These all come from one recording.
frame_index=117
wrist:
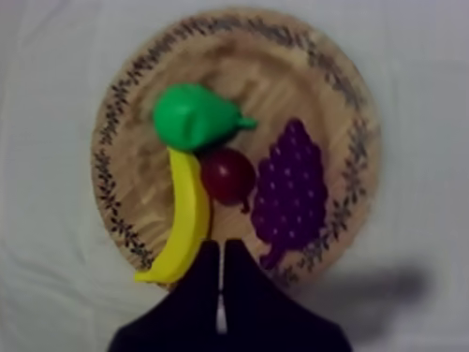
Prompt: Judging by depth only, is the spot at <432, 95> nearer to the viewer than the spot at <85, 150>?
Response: yes

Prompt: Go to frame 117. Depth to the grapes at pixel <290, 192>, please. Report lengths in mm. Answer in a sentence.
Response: The camera depth at the grapes at pixel <290, 192> is 305 millimeters.

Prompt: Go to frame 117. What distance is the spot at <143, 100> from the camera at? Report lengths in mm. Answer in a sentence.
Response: From where the picture was taken, the spot at <143, 100> is about 413 millimeters away.

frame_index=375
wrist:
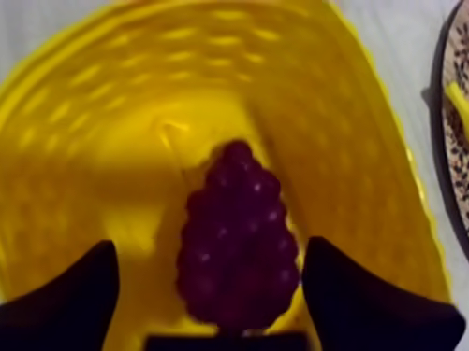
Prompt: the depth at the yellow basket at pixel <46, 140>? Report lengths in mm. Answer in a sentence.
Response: The yellow basket at pixel <46, 140> appears at a camera distance of 189 millimeters.

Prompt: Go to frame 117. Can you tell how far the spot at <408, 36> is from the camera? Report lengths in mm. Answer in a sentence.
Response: The z-distance from the camera to the spot at <408, 36> is 328 millimeters.

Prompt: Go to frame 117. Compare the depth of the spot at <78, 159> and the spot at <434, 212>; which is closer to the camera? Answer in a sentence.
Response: The nearer to the camera, of the spot at <78, 159> and the spot at <434, 212>, is the spot at <434, 212>.

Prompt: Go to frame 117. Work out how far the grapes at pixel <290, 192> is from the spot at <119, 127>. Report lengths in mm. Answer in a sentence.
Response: The segment joining the grapes at pixel <290, 192> and the spot at <119, 127> has a length of 228 millimeters.

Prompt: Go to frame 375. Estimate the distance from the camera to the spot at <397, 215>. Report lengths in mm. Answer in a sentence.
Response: From where the picture was taken, the spot at <397, 215> is about 162 millimeters away.

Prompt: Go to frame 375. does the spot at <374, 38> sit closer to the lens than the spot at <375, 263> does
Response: no

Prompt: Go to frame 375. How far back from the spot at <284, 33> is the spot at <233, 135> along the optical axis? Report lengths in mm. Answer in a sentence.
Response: Taking the spot at <284, 33> as the reference, the spot at <233, 135> is farther away by 76 millimeters.

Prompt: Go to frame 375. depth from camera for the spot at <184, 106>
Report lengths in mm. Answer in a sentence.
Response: Relative to the camera, the spot at <184, 106> sits at a depth of 250 millimeters.

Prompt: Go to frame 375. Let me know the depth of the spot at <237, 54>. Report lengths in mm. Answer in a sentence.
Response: The spot at <237, 54> lies at roughly 208 millimeters from the camera.

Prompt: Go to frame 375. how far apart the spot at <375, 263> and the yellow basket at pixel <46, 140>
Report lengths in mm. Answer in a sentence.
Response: The real-world distance between the spot at <375, 263> and the yellow basket at pixel <46, 140> is approximately 199 millimeters.

